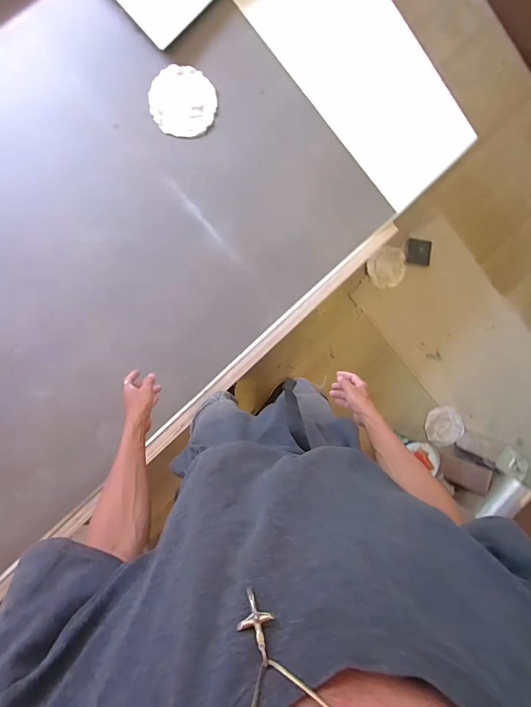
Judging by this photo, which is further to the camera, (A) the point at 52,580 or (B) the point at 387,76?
(B) the point at 387,76

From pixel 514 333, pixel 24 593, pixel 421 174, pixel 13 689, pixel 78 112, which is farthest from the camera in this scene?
pixel 514 333

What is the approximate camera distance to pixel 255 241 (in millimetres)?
1066

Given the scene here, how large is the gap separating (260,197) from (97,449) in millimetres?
920

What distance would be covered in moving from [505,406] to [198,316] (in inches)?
58.15

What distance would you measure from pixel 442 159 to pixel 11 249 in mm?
1295

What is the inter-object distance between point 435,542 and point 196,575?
0.172m

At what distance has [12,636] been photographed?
0.709 feet

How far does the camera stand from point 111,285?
103.7cm

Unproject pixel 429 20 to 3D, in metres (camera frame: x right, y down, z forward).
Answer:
(0.694, -1.408, 1.420)

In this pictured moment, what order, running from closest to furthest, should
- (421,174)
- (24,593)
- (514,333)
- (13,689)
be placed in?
(13,689), (24,593), (421,174), (514,333)

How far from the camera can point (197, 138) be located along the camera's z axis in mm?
973

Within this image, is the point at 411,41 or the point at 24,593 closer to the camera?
the point at 24,593

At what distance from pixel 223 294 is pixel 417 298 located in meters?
0.927

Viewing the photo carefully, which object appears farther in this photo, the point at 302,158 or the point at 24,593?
the point at 302,158

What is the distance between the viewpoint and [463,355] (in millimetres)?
1539

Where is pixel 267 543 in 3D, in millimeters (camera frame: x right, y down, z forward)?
(1, 135, 239)

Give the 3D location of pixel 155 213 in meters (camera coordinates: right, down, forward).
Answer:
(-0.334, -0.426, 1.022)

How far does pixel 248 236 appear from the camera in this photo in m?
1.057

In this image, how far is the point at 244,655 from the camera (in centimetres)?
16.6

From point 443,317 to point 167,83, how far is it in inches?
54.01

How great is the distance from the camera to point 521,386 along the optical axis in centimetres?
156.9

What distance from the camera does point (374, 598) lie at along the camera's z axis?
0.638 feet
